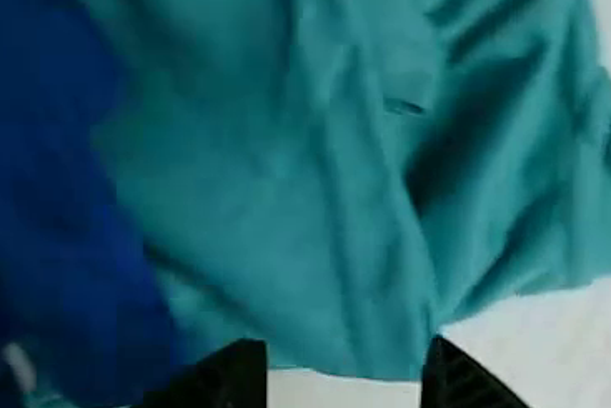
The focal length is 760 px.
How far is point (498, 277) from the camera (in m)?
0.206
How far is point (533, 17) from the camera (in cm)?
19.9
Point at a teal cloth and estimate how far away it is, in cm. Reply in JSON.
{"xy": [372, 140], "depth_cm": 20.0}
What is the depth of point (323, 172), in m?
0.203
